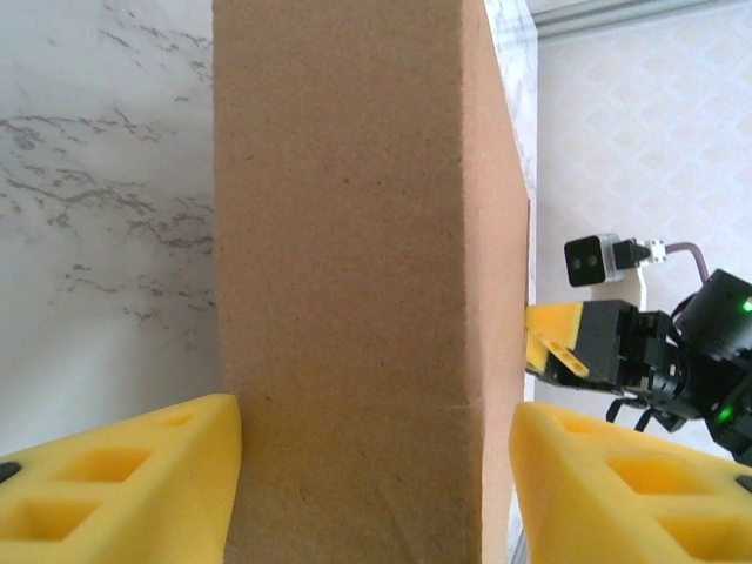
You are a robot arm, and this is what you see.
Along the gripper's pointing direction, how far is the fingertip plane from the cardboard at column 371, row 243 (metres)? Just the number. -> 0.007
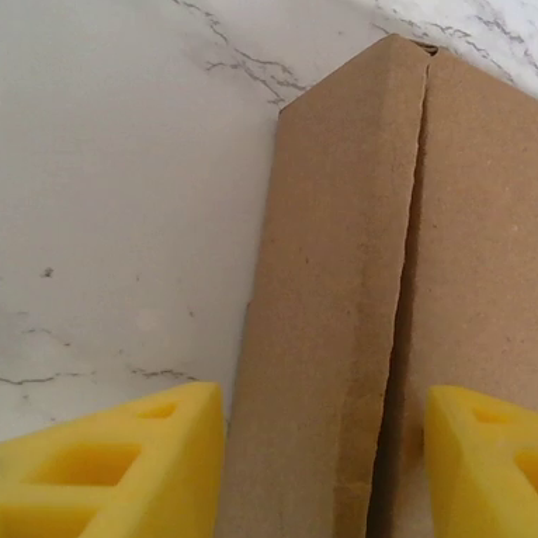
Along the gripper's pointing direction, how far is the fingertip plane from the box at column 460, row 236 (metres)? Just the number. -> 0.022
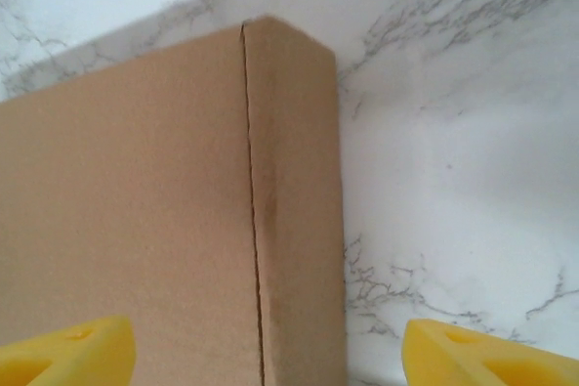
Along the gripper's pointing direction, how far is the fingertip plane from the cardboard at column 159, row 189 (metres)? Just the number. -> 0.057
